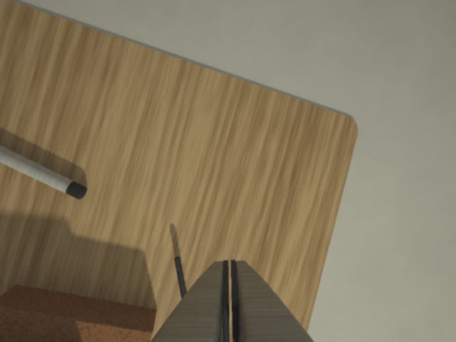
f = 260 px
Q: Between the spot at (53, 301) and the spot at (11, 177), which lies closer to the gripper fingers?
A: The spot at (53, 301) sits closer.
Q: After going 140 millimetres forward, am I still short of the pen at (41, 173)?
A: no
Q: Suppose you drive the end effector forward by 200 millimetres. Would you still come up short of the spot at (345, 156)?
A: no
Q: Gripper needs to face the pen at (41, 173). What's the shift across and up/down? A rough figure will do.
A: Correction is 128 millimetres left and 32 millimetres up.
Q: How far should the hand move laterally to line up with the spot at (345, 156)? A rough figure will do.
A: Approximately 103 millimetres right.
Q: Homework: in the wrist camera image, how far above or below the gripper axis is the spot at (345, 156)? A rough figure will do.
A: Offset is 39 millimetres up.
